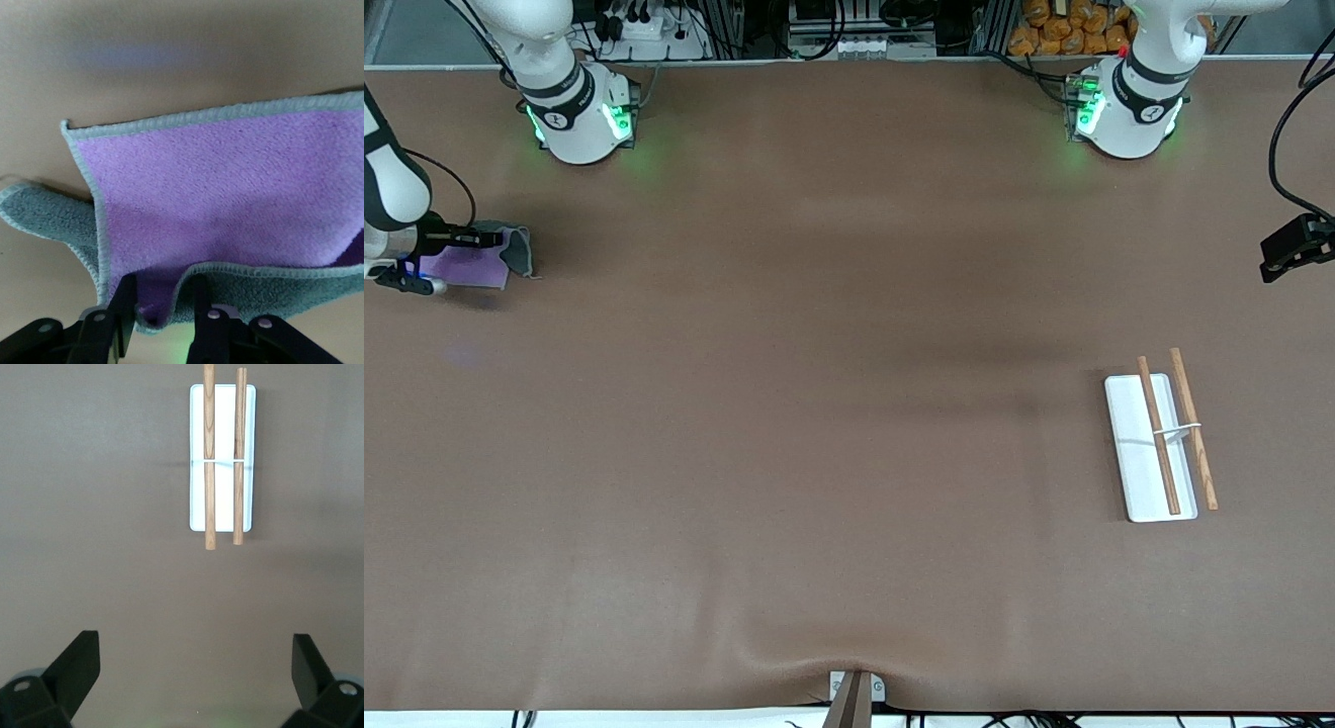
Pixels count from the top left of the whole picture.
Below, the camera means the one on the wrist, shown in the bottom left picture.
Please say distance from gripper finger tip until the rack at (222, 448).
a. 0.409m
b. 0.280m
a.

